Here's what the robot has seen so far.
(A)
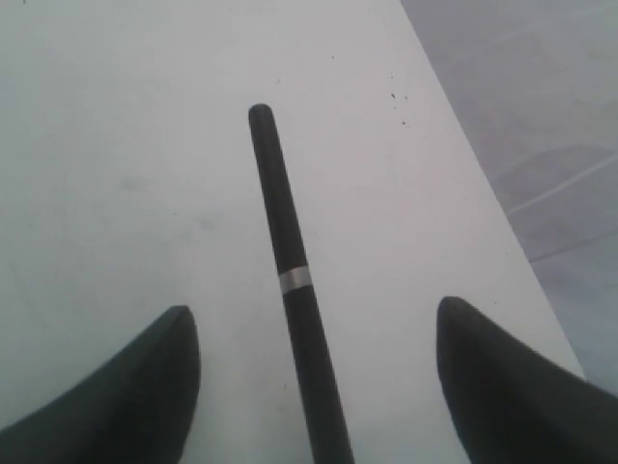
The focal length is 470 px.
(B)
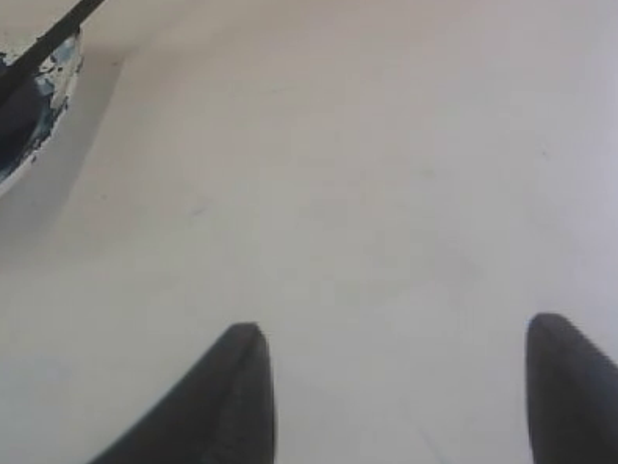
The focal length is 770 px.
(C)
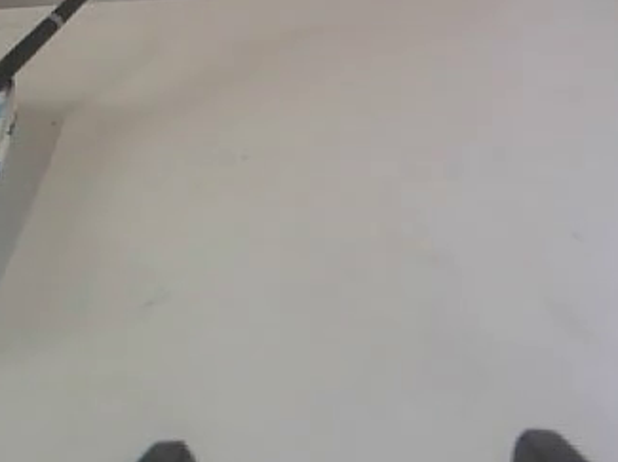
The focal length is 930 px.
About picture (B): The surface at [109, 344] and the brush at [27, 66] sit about 22.9 centimetres from each other.
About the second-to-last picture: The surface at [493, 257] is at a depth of 36.4 centimetres.
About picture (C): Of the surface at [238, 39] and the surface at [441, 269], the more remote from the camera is the surface at [238, 39].
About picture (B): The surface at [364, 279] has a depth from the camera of 35.9 centimetres.
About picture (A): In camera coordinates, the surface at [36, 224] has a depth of 13.3 centimetres.
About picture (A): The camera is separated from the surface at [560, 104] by 41.5 centimetres.
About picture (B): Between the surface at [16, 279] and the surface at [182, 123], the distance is 14.6 centimetres.
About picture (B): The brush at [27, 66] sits 49.3 centimetres from the camera.
